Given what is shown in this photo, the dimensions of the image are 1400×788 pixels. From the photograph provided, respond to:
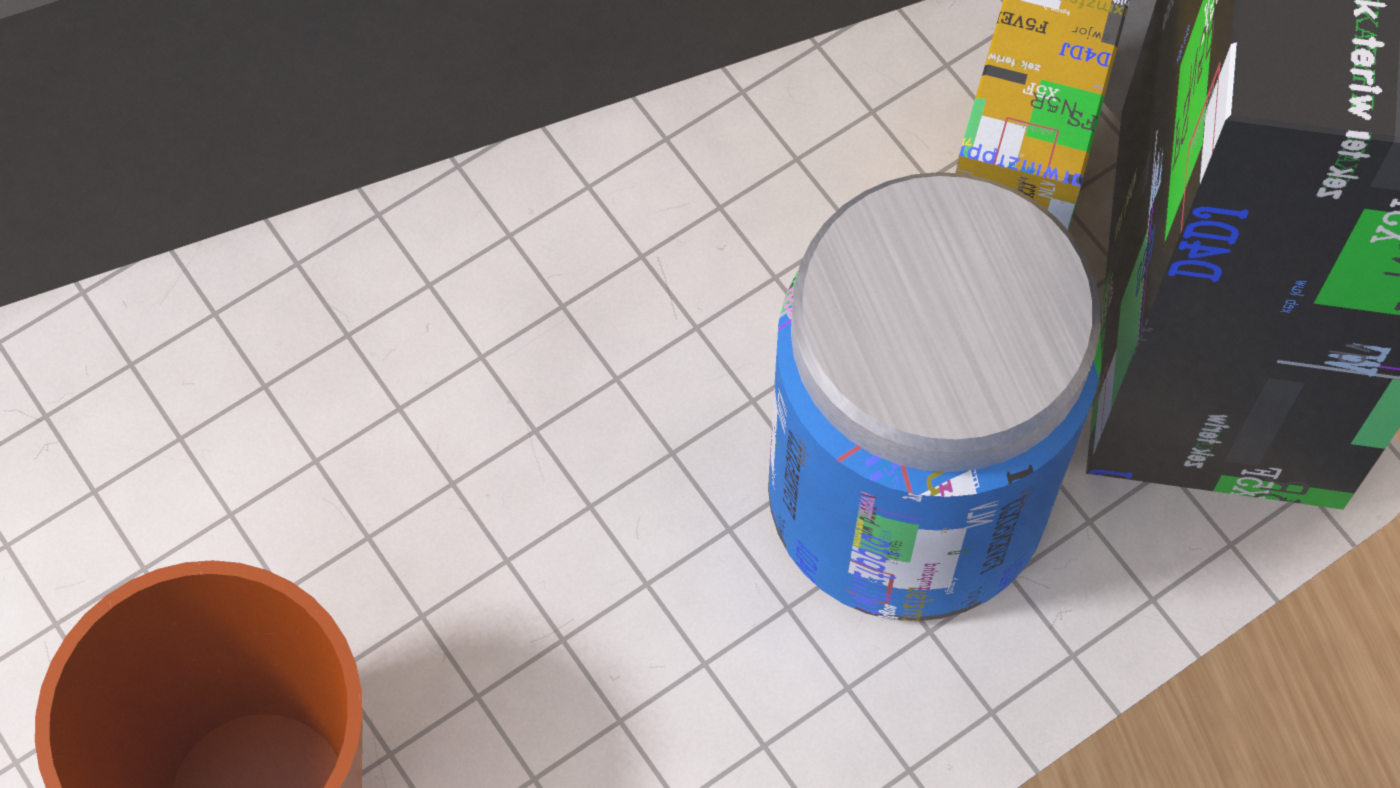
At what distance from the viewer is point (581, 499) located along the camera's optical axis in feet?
2.00

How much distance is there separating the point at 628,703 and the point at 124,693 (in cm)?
11.9

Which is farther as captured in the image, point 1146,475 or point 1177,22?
point 1146,475

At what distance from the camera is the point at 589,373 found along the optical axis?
62.1cm

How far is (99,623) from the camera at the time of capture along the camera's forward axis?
0.52m

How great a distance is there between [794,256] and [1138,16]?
117 mm

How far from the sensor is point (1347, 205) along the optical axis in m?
0.47

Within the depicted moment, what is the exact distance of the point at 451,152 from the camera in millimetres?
643

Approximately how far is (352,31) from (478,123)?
65 mm

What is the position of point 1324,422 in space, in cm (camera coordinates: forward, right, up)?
(56.0, 14.1, -0.6)

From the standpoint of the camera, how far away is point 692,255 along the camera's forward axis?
634 millimetres

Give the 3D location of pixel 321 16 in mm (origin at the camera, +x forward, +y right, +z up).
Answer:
(565, -86, 86)

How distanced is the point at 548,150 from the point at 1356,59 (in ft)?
0.83

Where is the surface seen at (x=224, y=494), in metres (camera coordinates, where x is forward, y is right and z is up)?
(0.609, -0.117, -0.025)

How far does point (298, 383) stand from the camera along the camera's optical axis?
62.0 cm

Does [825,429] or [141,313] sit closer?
[825,429]

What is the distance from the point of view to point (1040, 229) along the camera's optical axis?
513 millimetres

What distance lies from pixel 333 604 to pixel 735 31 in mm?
179

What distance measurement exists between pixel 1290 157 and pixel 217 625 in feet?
0.81

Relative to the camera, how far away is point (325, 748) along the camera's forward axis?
1.903 ft
